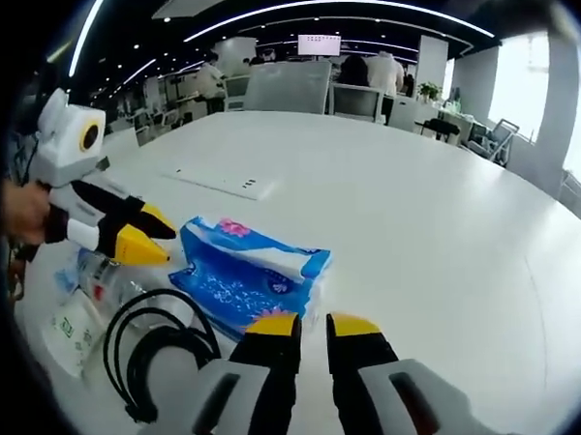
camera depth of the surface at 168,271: 20.9 centimetres.
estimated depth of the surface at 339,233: 24.9 centimetres.
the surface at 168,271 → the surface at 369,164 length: 40.7 centimetres.
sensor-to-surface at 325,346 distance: 14.7 centimetres.
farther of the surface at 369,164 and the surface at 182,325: The surface at 369,164.
